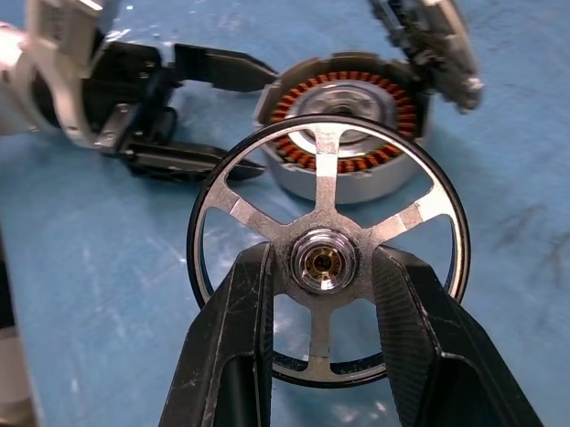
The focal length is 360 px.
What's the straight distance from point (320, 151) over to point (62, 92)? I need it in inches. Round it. 6 in
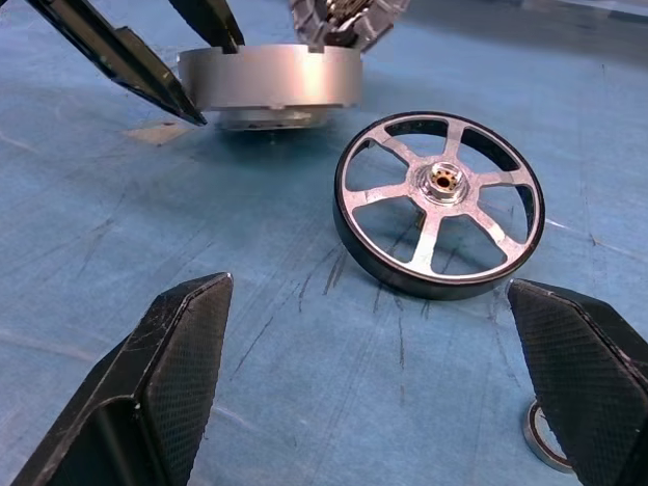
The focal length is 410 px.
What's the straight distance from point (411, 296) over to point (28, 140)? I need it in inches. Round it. 9 in
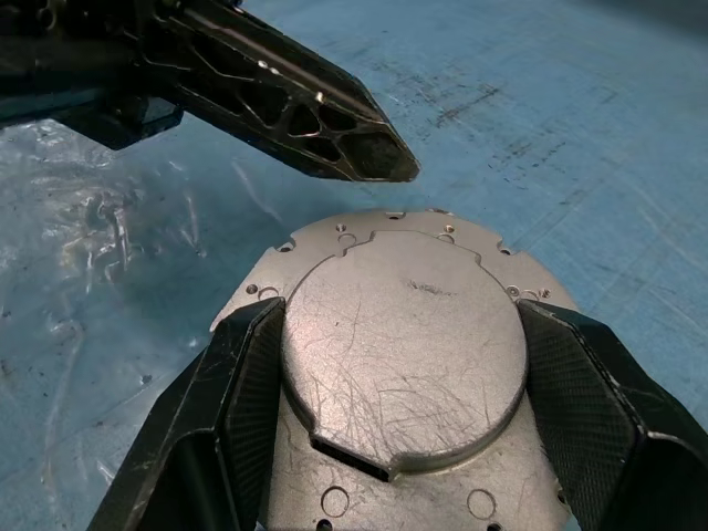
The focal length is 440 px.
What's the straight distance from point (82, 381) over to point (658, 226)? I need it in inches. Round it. 9 in
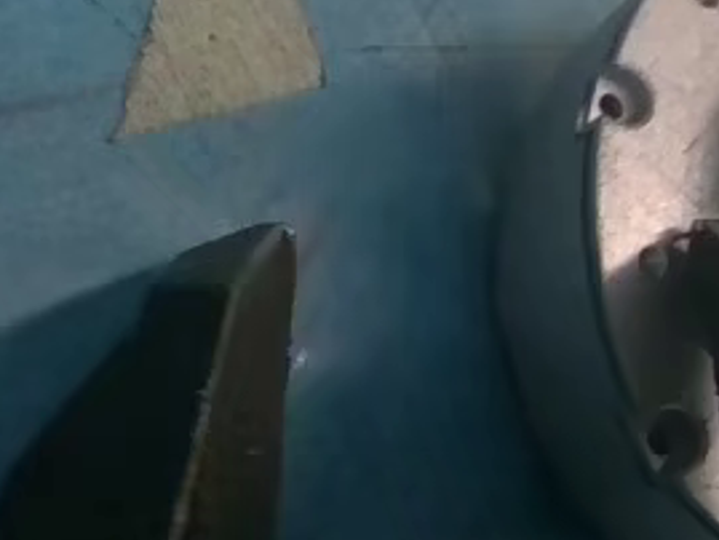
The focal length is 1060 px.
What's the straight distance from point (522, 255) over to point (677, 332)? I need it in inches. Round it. 1 in
